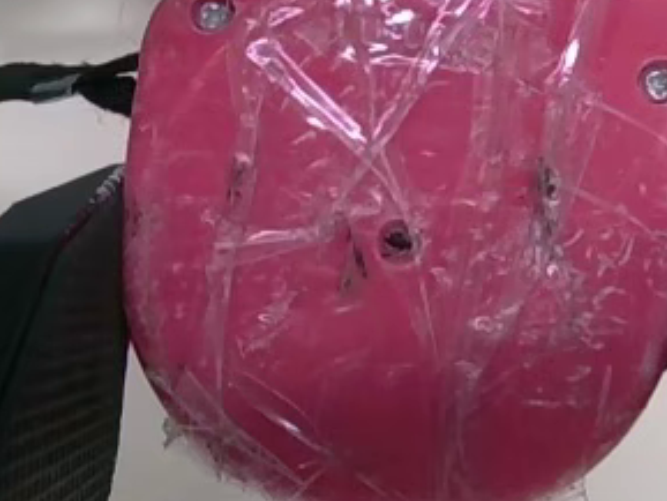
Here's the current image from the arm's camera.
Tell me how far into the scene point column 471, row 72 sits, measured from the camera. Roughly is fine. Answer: around 9 cm
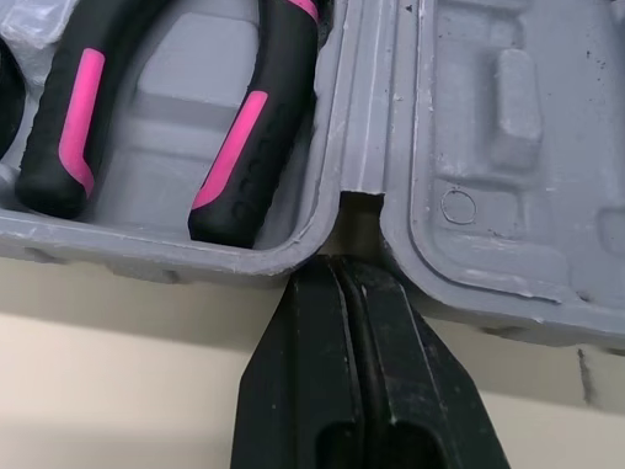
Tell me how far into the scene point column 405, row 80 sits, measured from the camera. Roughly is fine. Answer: around 10 cm
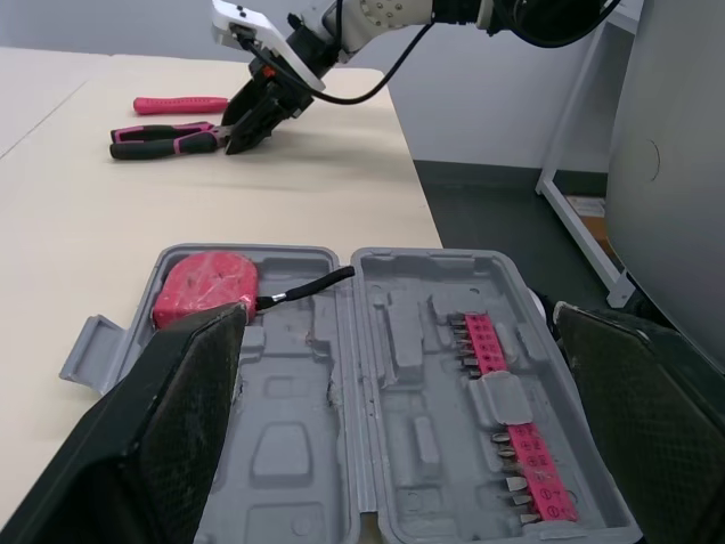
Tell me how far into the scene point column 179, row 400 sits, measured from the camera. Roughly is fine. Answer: around 6 cm
